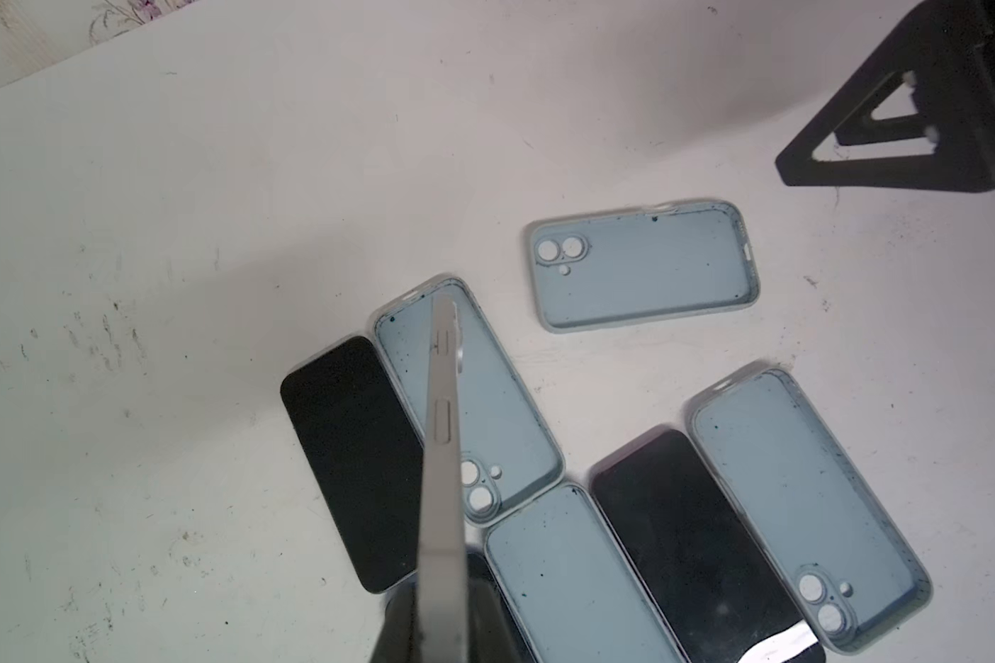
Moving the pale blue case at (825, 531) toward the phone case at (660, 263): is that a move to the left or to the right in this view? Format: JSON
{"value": "left"}
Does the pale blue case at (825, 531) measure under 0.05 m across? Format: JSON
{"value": false}
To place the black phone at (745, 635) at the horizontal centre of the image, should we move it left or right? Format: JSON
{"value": "left"}
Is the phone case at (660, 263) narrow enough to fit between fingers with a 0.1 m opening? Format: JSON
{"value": true}
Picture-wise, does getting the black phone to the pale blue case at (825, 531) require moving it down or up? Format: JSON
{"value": "up"}
